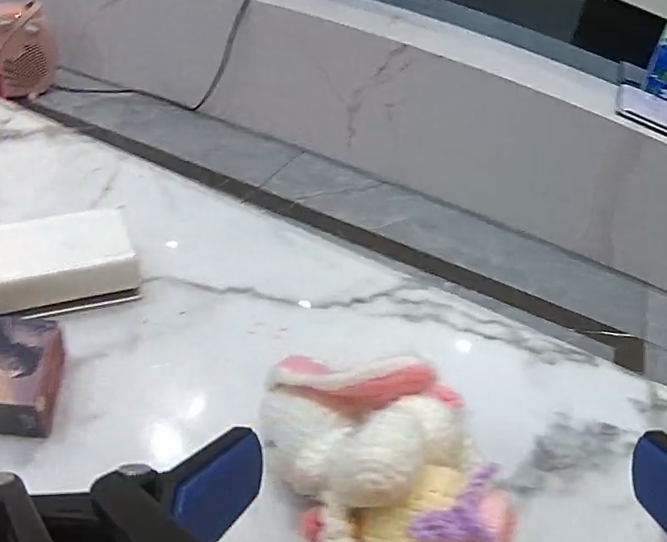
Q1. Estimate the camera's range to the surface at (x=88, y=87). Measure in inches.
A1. approx. 60 in

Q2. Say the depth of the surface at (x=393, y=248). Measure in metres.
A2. approx. 1.16 m

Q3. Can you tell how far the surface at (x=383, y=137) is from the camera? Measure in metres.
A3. approx. 1.29 m

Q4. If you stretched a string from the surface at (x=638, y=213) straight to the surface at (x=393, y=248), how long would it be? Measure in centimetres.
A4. approx. 49 cm

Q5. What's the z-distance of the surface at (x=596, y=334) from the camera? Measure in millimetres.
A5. approx. 1045 mm

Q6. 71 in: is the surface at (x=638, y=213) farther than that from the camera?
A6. no

